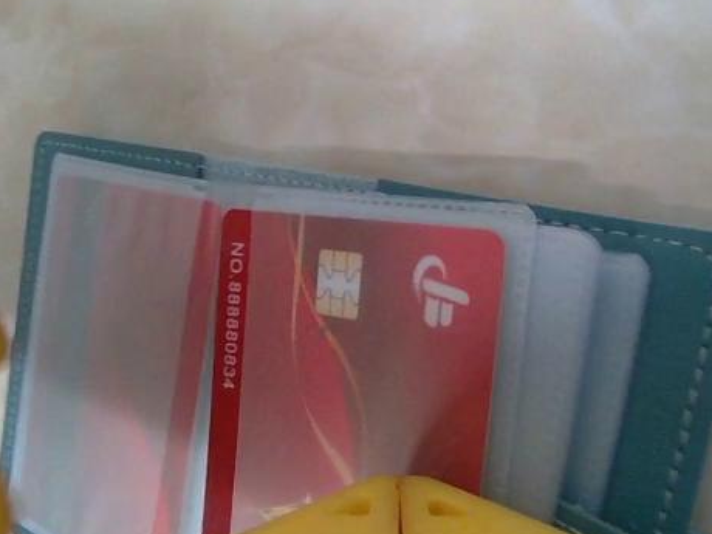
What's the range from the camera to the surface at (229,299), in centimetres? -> It's about 11.2 cm away.
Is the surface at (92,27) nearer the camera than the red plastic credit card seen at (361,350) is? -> nope
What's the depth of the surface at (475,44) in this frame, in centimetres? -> The camera is 10.3 cm from the surface at (475,44).
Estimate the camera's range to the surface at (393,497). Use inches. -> Depth: 3.2 in.
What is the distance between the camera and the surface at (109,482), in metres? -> The depth is 0.141 m.
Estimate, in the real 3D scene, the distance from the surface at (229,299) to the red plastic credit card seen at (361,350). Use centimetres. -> Somewhere around 2.9 cm.
